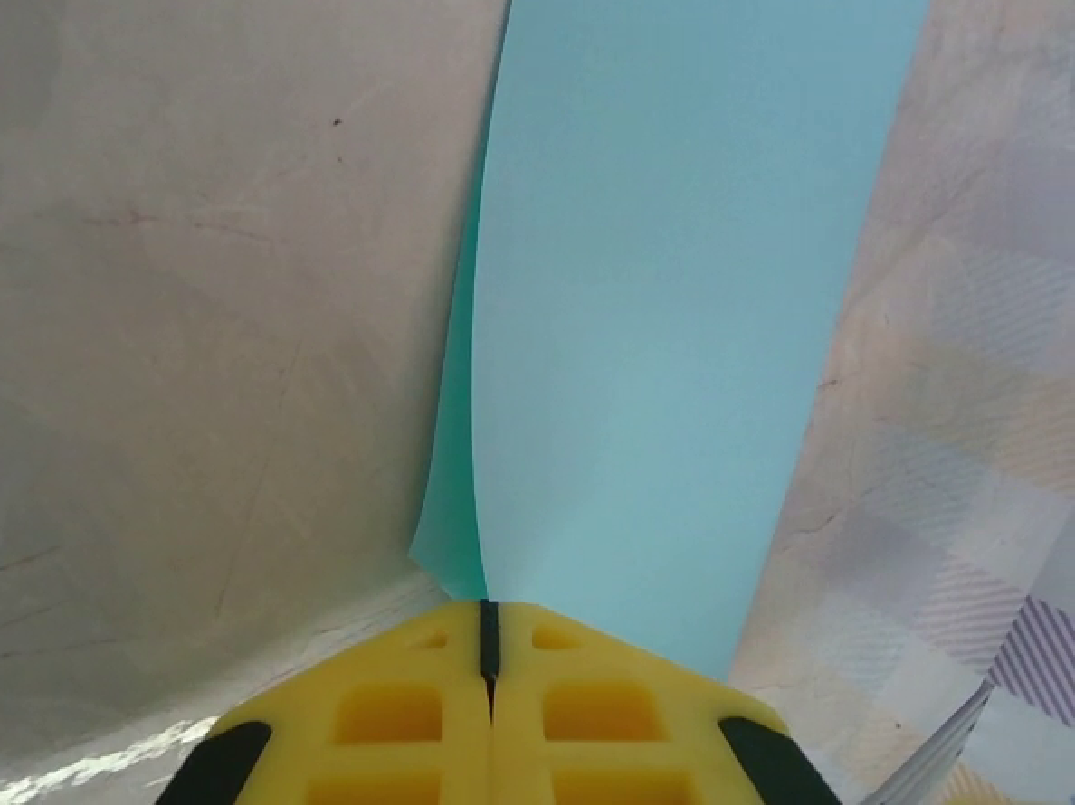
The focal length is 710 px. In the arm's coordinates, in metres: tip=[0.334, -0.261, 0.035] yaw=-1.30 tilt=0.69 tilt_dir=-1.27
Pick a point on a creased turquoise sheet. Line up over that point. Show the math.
Creased turquoise sheet: at (699, 89)
Spot straight below the gripper: (420, 578)
Error right in the picture ≈ 0.049 m
Error up in the picture ≈ 0.065 m
Picture right, in the arm's axes = (cos(yaw), sin(yaw)) = (cos(-1.30), sin(-1.30)) = (0.267, -0.964)
Picture up, in the arm's axes = (-sin(yaw), cos(yaw)) = (0.964, 0.267)
Move = error right × picture right + error up × picture up = 0.049 × (0.267, -0.964) + 0.065 × (0.964, 0.267) = (0.076, -0.030) m
New position = tip + move = (0.334, -0.261) + (0.076, -0.030) = (0.410, -0.291) m
Length of the move = √(0.076² + (-0.030)²) = 0.082 m
Lined up already (within 0.02 m)? 0.082 ≥ 0.02, so no
